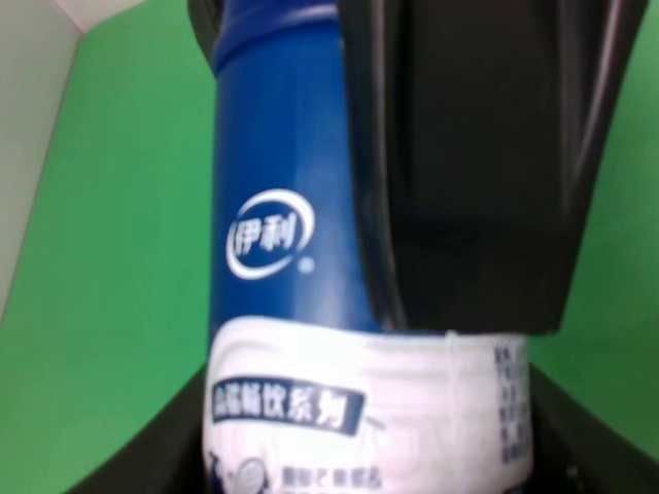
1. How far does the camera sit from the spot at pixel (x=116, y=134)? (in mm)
495 mm or so.
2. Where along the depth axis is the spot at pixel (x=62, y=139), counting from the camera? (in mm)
It's about 524 mm away.
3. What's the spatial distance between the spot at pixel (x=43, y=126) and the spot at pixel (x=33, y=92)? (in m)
0.028 m or so.
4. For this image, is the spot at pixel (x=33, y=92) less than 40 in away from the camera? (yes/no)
Yes.
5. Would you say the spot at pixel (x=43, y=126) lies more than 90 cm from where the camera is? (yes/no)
No.
